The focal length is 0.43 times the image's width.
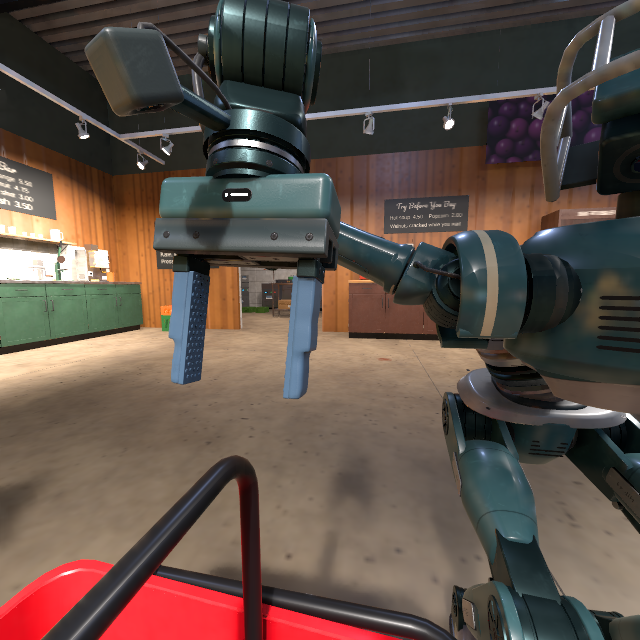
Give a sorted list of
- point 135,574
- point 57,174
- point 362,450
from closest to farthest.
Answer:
point 135,574 → point 362,450 → point 57,174

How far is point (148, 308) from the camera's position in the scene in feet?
19.307

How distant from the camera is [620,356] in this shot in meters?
0.342

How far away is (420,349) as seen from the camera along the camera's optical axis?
148.55 inches

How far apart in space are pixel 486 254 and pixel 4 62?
22.095ft

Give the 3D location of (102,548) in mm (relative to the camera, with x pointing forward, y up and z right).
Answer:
(914, -708, -674)

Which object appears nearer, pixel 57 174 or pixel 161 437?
pixel 161 437

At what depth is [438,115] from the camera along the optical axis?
459.1 centimetres

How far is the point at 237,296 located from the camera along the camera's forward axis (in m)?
5.520

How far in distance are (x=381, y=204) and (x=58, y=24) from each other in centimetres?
534.2

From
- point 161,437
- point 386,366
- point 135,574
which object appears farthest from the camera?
point 386,366

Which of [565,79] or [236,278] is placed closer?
[565,79]

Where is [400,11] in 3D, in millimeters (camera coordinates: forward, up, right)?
(4069, 4259, 1111)

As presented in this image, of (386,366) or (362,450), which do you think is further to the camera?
(386,366)

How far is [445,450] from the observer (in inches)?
57.16

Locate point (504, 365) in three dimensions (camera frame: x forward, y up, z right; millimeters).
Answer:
(562, -87, 352)

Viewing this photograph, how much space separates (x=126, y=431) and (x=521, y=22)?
22.296 ft

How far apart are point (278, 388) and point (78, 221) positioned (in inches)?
203.97

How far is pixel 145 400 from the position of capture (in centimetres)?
210.7

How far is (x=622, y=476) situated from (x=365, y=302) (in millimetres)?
3967

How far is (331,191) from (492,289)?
271mm

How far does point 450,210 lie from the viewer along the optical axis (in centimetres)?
469.4

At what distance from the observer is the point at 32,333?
3.803 meters
